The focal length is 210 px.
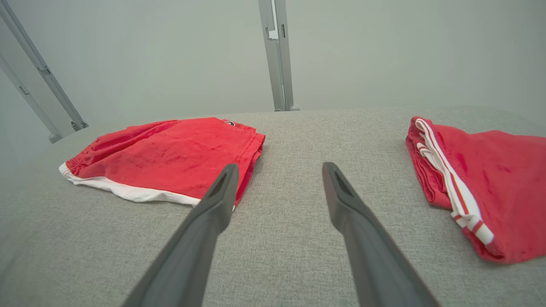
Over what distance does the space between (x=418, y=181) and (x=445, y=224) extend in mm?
54

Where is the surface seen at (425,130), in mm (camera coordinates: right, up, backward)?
(176, 24, -238)

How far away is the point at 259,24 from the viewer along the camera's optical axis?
60.6 centimetres

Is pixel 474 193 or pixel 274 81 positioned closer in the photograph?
pixel 474 193

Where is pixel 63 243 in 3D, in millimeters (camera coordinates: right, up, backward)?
(-241, -106, -230)

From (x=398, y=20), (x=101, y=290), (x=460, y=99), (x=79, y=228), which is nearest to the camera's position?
(x=101, y=290)

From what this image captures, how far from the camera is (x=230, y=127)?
0.298 metres

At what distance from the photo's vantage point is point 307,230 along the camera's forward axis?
200 mm

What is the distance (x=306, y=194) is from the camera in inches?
9.17

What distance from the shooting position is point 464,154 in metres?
0.228

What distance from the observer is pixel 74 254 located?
0.216 meters

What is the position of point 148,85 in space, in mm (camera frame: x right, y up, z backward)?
(-465, 250, -783)

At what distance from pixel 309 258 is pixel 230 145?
16.0 cm

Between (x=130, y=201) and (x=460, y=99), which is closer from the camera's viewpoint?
(x=130, y=201)

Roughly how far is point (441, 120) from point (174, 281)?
404 millimetres

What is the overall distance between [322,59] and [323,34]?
6.5cm

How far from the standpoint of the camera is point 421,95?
0.636 m

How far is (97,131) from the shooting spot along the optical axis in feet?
1.614

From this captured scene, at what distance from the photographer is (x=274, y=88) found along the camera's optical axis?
709 mm

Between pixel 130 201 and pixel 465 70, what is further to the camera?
pixel 465 70

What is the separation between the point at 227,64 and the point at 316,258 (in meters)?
0.661

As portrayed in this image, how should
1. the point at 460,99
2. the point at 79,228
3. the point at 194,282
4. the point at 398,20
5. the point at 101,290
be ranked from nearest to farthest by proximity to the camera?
the point at 194,282, the point at 101,290, the point at 79,228, the point at 398,20, the point at 460,99

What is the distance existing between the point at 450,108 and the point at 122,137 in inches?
21.18
